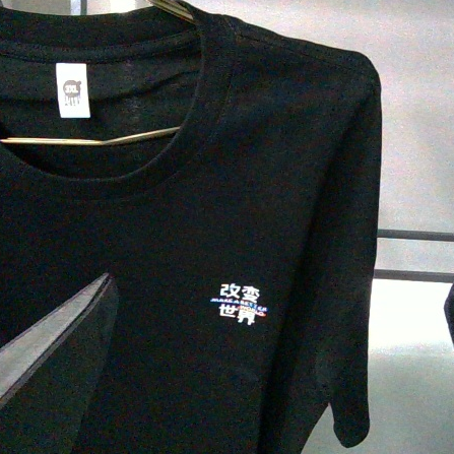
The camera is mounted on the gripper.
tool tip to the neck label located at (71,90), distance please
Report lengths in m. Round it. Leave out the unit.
0.22
